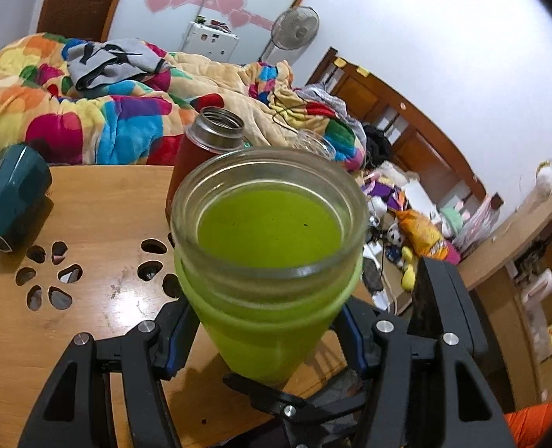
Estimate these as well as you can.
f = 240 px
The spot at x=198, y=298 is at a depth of 7 centimetres.
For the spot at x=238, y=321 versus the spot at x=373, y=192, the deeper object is the spot at x=373, y=192.
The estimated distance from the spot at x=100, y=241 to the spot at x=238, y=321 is 20 centimetres.
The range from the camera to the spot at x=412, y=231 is 77 centimetres.
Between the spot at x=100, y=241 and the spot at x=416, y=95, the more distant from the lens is the spot at x=416, y=95.
